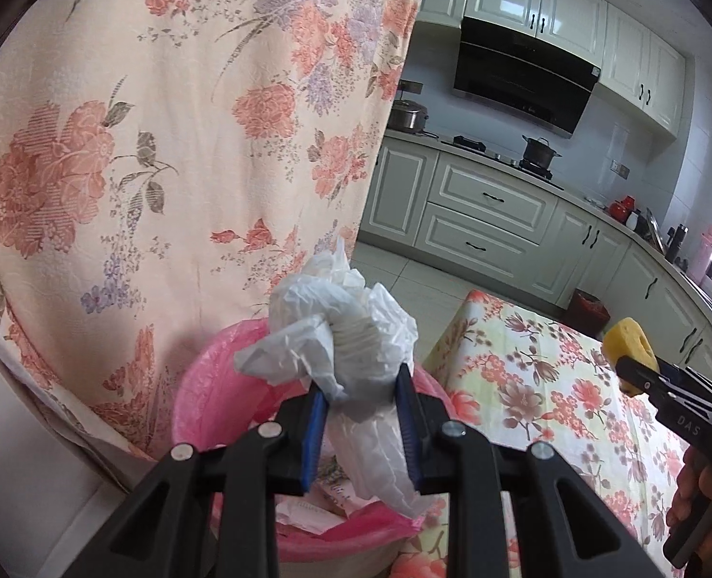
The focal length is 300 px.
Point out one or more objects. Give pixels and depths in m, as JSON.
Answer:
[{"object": "table", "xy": [532, 369], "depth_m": 0.406}, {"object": "pink-lined trash bin", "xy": [210, 398], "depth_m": 0.247}, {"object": "crumpled white plastic bag", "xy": [345, 321], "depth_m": 0.109}, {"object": "floral curtain", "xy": [172, 153], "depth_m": 0.201}]

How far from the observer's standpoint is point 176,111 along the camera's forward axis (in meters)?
0.183

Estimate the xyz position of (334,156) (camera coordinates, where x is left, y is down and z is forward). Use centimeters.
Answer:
(3.7, -22.5, 46.7)

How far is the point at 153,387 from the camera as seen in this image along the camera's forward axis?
0.223m

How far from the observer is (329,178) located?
48.6 centimetres

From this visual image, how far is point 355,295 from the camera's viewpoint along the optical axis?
116 millimetres

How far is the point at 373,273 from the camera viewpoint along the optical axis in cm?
173.9

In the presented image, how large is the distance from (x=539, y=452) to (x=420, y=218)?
5.941 ft

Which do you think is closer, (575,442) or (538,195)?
(575,442)

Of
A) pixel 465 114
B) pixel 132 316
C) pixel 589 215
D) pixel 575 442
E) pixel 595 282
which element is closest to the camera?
pixel 132 316

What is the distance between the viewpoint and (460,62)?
4.739ft

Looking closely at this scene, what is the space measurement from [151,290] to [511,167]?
5.571 ft

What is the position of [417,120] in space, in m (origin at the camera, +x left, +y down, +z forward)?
(-0.382, -1.070, 1.625)

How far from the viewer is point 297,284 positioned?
0.366 feet

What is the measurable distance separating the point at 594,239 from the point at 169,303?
1.970 metres

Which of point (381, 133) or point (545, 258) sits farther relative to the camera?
point (545, 258)

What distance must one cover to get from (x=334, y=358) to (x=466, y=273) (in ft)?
6.121

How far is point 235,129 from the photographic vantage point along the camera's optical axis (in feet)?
0.835
